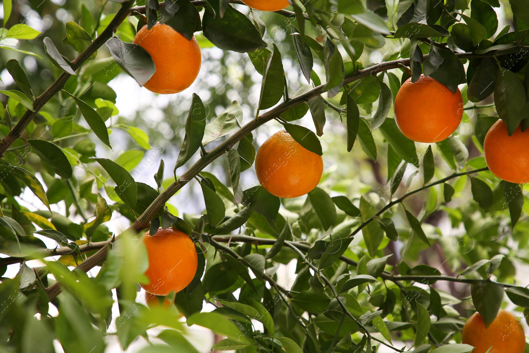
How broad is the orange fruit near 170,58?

0.070 m

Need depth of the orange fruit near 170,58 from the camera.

0.524 m

